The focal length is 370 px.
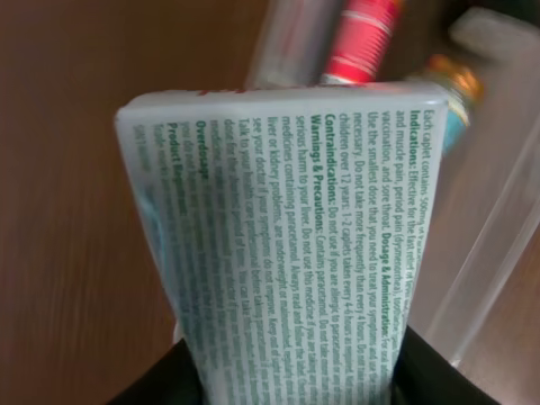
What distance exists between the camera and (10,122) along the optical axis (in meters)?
0.31

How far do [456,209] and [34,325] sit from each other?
37.1 centimetres

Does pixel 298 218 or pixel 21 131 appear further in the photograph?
pixel 21 131

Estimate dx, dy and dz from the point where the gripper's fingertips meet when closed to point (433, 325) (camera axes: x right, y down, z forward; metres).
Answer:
(0.112, 0.057, 0.164)

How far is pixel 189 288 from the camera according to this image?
0.07m

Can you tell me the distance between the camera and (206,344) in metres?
0.07

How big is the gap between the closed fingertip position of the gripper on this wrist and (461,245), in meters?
0.19

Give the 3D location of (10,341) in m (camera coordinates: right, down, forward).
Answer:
(-0.238, 0.128, 0.359)

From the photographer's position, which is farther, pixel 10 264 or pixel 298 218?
pixel 10 264

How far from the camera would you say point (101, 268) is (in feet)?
1.04

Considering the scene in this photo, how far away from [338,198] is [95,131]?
28.0 cm

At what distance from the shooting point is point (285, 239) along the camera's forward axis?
0.06m

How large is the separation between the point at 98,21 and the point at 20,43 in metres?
0.07

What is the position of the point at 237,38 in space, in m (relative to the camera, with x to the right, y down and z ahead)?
(-0.021, -0.112, 0.253)

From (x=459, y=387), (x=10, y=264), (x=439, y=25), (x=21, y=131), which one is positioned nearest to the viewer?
(x=459, y=387)

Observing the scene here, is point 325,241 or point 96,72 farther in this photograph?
point 96,72

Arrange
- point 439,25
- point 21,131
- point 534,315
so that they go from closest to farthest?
point 439,25 < point 534,315 < point 21,131

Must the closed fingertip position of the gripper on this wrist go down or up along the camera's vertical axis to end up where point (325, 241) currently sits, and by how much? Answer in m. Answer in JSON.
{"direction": "up", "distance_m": 0.027}

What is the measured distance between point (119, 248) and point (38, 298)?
0.326ft

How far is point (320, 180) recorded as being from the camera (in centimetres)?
6.0

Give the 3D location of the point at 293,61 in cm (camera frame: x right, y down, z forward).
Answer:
(1.6, -9.5, 24.6)

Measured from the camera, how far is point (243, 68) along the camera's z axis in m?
0.26

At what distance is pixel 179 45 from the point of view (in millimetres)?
264

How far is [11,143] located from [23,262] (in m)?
0.10

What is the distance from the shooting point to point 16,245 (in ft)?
1.10

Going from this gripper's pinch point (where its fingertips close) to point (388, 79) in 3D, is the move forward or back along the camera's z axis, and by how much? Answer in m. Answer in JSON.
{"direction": "forward", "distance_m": 0.138}

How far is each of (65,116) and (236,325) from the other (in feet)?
0.94
